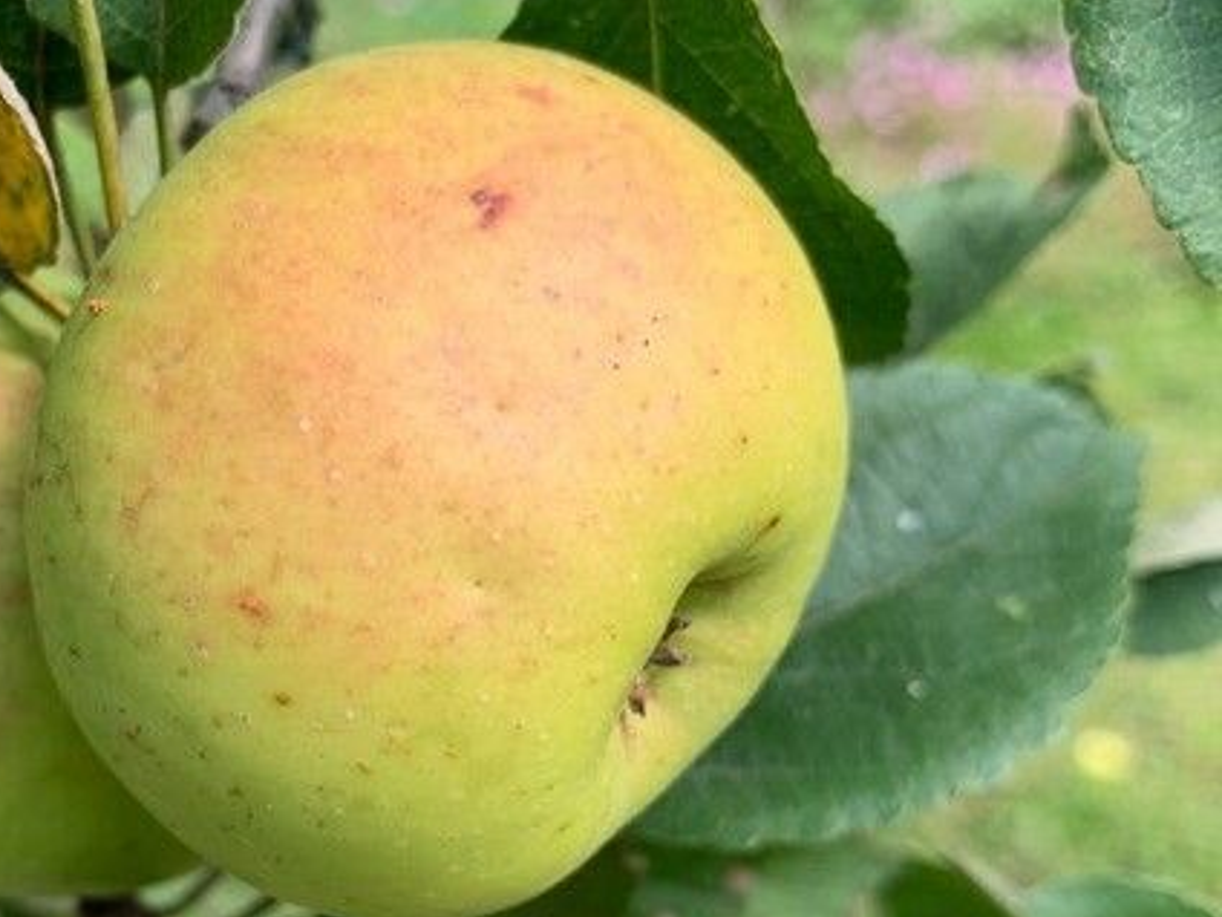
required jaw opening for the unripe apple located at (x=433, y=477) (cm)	7.4
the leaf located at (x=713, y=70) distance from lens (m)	0.326
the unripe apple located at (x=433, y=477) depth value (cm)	28.1
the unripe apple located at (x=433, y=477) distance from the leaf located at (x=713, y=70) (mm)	67
